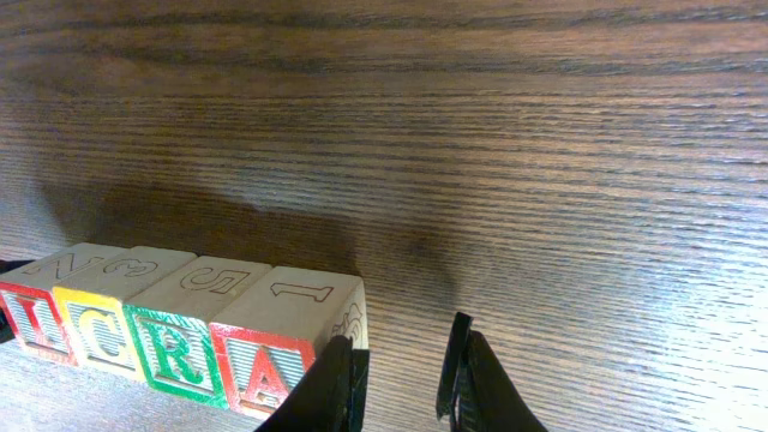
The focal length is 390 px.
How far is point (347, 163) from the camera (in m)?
0.10
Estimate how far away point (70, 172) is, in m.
0.14
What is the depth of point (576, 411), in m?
0.10
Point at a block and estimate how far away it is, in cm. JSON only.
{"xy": [28, 305], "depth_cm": 12.2}
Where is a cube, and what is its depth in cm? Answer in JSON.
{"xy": [172, 311], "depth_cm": 10.1}
